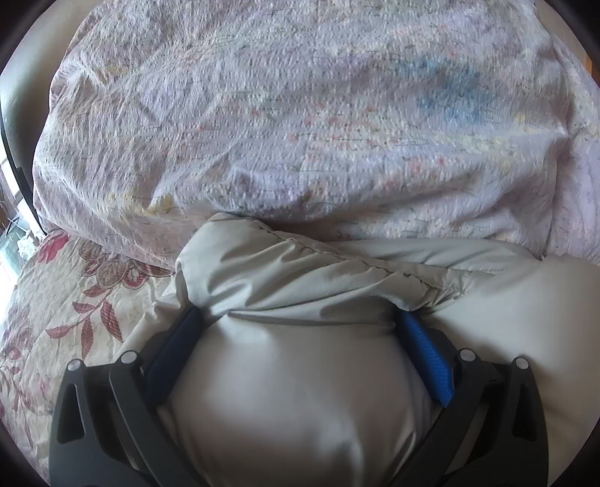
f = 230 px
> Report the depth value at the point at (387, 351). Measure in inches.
roughly 3.5 in
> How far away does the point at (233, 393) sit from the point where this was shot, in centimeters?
roughly 7.1 cm
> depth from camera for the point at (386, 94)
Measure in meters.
roughly 0.092 m
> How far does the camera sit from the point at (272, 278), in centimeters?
roughly 8.8 cm
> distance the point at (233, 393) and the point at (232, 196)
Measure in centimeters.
roughly 8.9 cm
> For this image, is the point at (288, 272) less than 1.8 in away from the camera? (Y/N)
N
